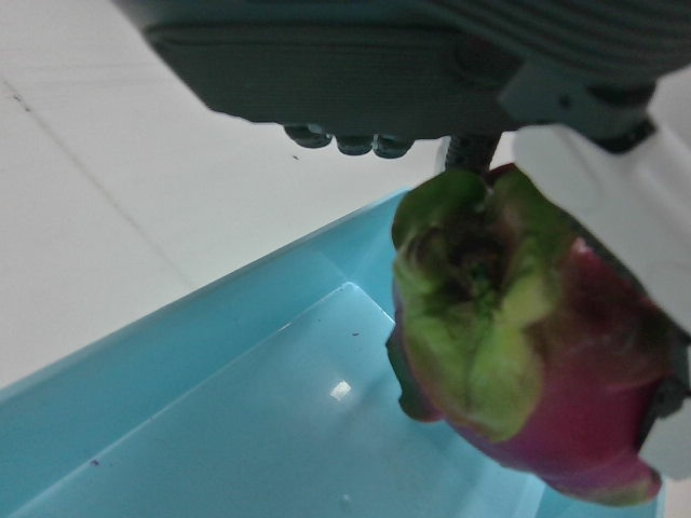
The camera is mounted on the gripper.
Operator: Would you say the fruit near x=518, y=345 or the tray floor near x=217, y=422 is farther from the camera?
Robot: The tray floor
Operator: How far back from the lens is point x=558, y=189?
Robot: 0.083 metres
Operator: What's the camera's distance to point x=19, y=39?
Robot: 0.435 metres
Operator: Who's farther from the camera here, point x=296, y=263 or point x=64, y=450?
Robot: Point x=296, y=263
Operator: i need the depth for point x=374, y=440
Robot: 0.324 metres
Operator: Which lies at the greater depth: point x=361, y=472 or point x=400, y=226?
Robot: Point x=361, y=472
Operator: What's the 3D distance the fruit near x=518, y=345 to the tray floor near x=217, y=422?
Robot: 0.222 metres
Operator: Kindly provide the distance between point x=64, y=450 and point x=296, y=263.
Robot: 0.137 metres
